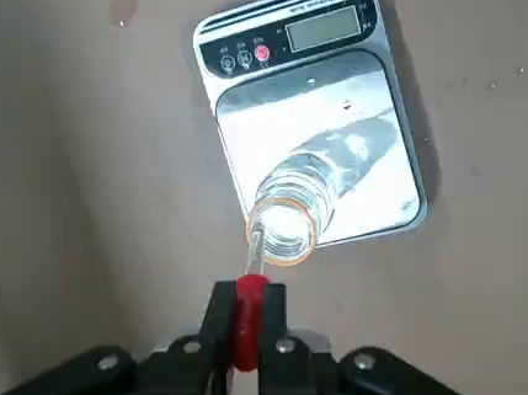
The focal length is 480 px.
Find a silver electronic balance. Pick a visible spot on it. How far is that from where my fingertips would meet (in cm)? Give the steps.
Where the fingertips would meet: at (252, 305), depth ≈ 15.6 cm
Silver electronic balance: at (308, 30), depth ≈ 36.3 cm
Ahead = object depth − fingertip depth = 36.3 − 15.6 = 20.7 cm
Right of the fingertips ≈ 3.1 cm
Down from the fingertips ≈ -13.7 cm
Total distance = √(ahead² + right² + down²) = √(20.7² + 3.1² + (-13.7)²) = 25.0 cm
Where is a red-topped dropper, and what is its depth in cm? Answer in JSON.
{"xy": [249, 309], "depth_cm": 13.9}
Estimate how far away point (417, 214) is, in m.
0.364
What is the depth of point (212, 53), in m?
0.381
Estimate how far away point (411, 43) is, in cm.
37.0
